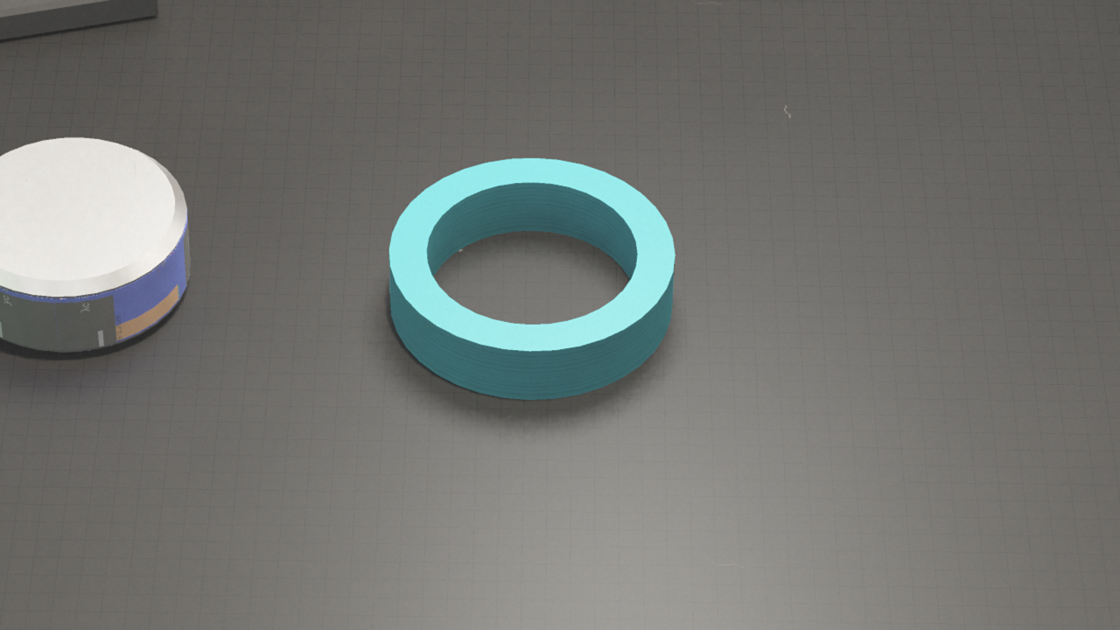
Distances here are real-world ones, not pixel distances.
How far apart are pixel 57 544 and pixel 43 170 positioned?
15.8 cm

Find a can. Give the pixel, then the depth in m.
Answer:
(87, 244), 1.430 m

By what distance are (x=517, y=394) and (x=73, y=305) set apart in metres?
0.16

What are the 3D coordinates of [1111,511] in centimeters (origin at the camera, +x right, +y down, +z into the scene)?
(19.1, 6.8, 139.1)

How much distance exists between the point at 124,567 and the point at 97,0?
290 mm

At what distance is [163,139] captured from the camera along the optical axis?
1.53 m

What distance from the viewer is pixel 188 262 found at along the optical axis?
1.46 metres

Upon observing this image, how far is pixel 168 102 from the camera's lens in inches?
60.68

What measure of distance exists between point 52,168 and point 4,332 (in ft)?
0.21

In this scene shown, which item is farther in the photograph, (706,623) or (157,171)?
(157,171)

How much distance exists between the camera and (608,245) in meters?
1.48

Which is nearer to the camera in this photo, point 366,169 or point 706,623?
point 706,623

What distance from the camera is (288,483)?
1395 millimetres

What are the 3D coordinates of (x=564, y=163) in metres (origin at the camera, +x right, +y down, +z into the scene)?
(0.002, -0.056, 1.483)

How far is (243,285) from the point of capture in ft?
4.81

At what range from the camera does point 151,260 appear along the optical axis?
1.43 metres

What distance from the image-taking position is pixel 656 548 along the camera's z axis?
137.5 cm
